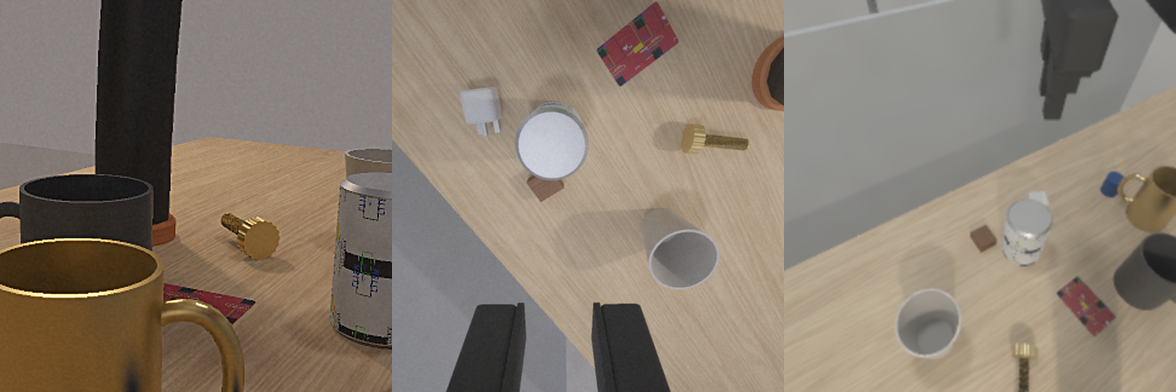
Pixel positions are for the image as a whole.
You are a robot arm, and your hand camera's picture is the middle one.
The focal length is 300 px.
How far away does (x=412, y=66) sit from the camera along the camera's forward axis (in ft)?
1.154

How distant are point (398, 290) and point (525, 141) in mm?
567

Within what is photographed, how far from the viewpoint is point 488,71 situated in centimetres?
36.2

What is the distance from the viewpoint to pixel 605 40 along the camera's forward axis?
0.361 metres

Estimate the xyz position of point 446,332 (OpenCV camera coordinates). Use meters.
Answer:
(-0.344, 0.330, 0.690)

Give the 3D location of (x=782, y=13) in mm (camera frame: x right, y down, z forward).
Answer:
(228, -215, 367)

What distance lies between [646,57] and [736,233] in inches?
11.51

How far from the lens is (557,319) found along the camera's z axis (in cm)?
51.0

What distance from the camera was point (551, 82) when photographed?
14.66 inches

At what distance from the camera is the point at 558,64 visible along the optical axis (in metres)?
0.366

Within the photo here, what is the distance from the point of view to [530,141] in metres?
0.288

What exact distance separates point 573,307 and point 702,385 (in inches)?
12.40

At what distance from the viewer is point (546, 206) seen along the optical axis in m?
0.433

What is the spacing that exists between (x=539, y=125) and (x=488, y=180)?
166 millimetres

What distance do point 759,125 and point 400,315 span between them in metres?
0.746

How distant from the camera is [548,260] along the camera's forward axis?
46.6 cm

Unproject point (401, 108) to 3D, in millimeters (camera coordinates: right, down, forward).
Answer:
(-245, -114, 368)
